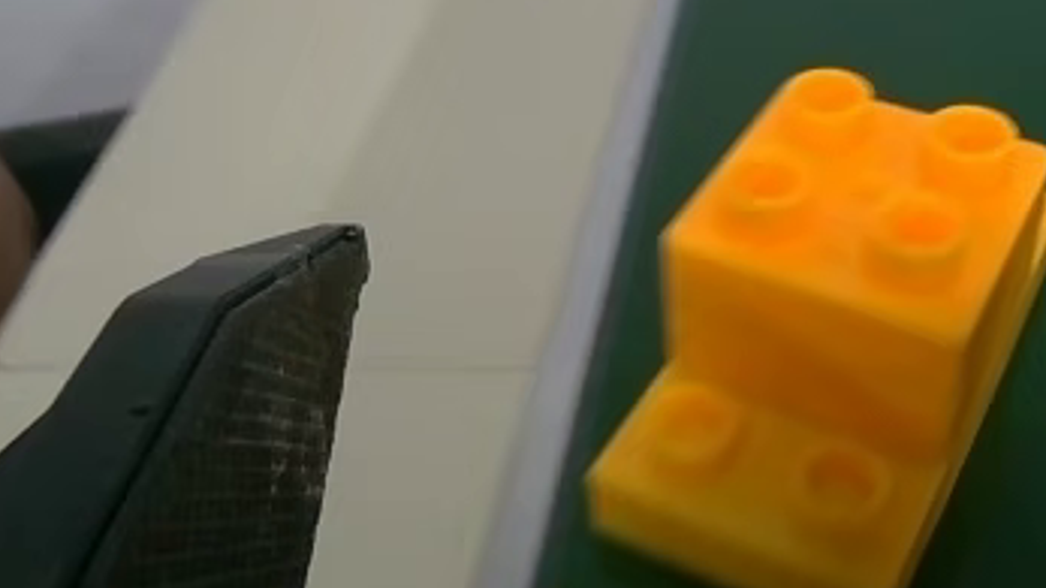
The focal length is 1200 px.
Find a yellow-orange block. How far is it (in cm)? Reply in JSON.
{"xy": [851, 342], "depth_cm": 11.0}
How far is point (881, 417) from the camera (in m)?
0.113
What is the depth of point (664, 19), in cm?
19.0
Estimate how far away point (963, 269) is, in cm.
10.9
